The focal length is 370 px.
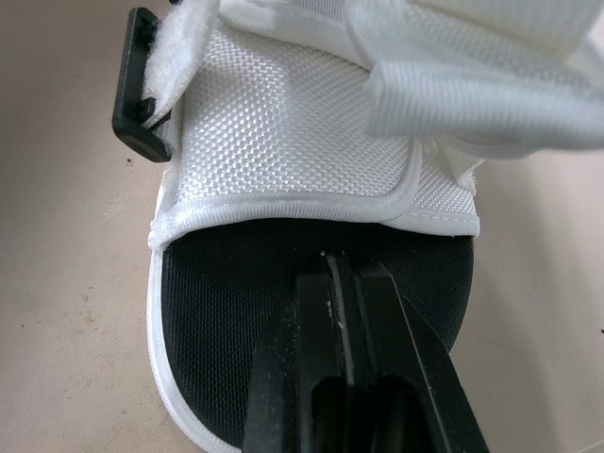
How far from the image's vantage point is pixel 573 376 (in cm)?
14.7

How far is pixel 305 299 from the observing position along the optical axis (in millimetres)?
67

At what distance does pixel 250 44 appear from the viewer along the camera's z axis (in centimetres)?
8.8

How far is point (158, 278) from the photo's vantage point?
9.4 centimetres

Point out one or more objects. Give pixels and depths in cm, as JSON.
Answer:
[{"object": "matt black footbed", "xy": [227, 284], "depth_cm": 9.1}]

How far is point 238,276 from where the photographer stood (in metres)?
0.09

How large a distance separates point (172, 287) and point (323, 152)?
0.05 m

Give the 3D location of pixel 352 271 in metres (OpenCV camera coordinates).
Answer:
(0.010, 0.009, 0.075)

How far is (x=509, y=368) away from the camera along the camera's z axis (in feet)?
0.45

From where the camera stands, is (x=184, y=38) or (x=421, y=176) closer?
(x=184, y=38)

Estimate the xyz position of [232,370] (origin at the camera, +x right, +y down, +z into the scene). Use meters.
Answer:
(-0.017, 0.033, 0.086)

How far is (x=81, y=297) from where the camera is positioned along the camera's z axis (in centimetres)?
10.5

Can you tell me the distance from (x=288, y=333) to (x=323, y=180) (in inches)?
1.45

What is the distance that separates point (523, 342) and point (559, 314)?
3.0cm

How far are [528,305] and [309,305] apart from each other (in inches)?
5.27

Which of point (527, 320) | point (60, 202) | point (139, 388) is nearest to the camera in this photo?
point (139, 388)

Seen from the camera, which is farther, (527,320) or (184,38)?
(527,320)

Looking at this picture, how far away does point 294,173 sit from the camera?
0.08 m
